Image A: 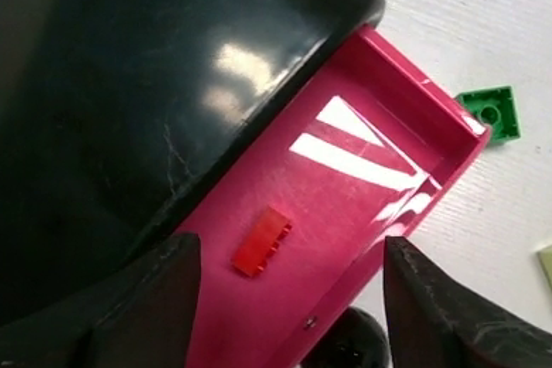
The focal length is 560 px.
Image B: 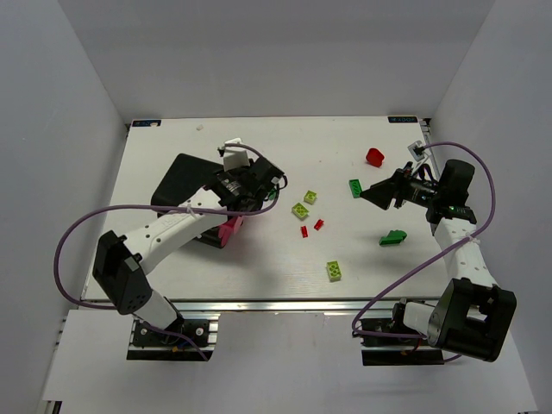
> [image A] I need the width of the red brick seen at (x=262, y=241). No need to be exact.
1 centimeter
